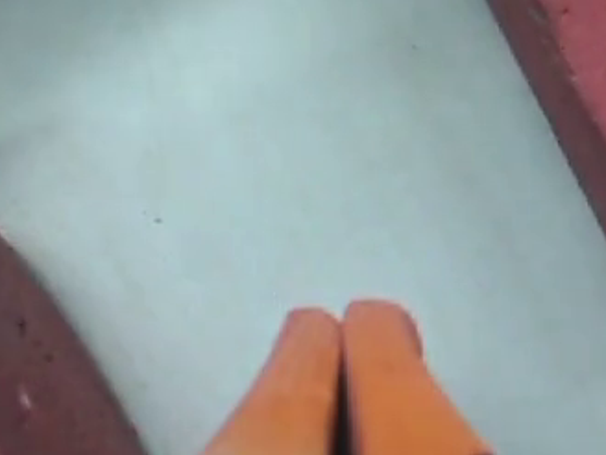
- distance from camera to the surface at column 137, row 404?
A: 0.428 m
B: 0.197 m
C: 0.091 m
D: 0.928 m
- B
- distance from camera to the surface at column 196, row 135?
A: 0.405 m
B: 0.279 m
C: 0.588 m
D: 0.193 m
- D
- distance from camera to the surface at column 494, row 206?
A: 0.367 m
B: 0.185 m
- B
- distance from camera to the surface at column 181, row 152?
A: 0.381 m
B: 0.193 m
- B
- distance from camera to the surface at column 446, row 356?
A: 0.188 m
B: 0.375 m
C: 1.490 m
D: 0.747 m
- A
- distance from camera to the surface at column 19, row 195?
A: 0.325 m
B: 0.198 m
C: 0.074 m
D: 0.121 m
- B
